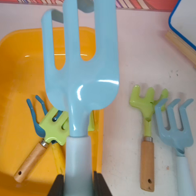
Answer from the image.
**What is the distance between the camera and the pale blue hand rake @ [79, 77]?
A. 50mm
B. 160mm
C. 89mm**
C.

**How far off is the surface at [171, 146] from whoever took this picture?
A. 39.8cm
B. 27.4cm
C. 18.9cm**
B.

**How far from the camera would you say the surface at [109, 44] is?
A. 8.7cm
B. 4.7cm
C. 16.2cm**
A.

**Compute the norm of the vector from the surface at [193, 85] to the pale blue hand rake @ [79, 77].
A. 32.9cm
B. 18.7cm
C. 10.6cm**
A.

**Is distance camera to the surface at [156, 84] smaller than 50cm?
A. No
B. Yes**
B.

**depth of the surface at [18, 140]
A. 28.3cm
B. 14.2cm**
A.

